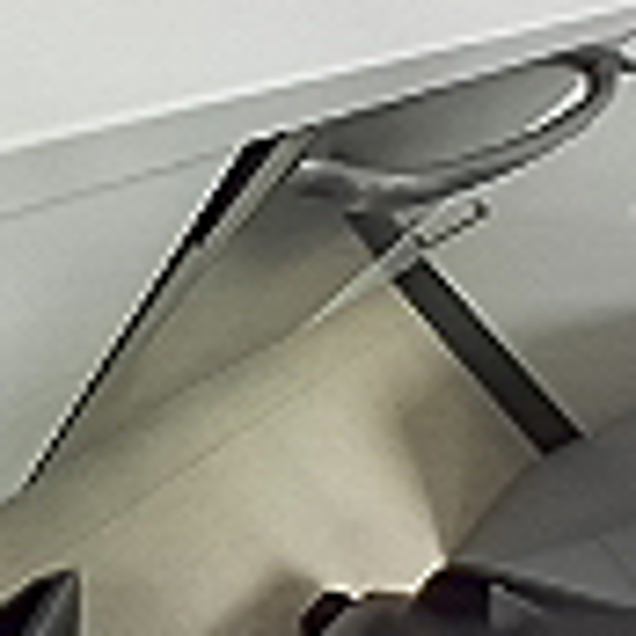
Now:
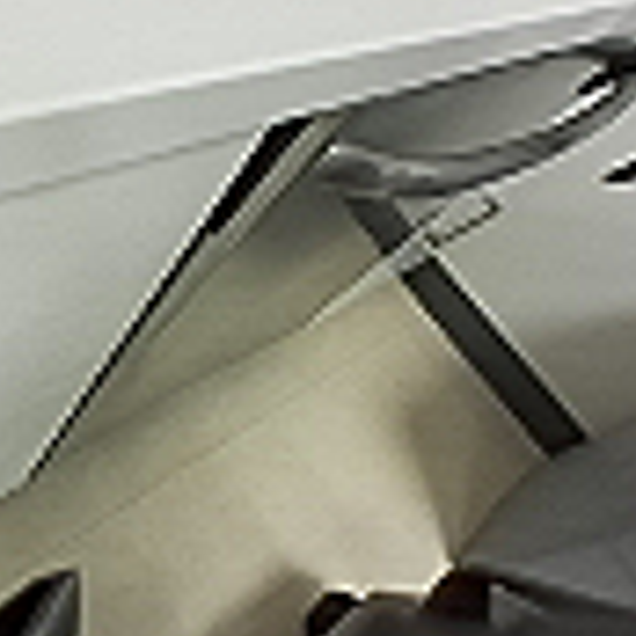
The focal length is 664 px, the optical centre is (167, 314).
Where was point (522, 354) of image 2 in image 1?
[515, 354]
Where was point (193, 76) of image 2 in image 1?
[166, 104]
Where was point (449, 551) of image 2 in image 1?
[442, 551]
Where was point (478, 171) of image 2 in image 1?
[455, 179]
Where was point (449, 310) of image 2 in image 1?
[442, 311]
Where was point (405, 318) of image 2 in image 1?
[398, 319]
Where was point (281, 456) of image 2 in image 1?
[277, 459]
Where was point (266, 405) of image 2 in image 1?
[262, 408]
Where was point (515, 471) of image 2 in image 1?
[508, 470]
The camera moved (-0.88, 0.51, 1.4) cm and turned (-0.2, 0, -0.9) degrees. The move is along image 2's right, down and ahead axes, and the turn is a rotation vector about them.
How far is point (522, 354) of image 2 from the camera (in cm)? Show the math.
In image 1: (515, 354)
Lens distortion: small
Without the rotation = (515, 354) rotated by (0.2, 0, 0.9) degrees = (514, 357)
Disparity in x = 514 - 522 = -8 px, too small to triangulate
Estimated depth ~ 150.8 cm
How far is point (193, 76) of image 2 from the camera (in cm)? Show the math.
In image 1: (166, 104)
Lens distortion: small
Without the rotation = (166, 104) rotated by (0.2, 0, 0.9) degrees = (169, 101)
Disparity in y = 101 - 76 = 25 px
Pixels from centre = 101 - 314 = -213 px
Depth = (focal length * move down - pixels from centre * move ahead) / disparity = (664 * 0.51 - (-213) * 1.4) / 25 = (338.64 - (-298.2)) / 25 = 636.84 / 25 = 25.5 cm
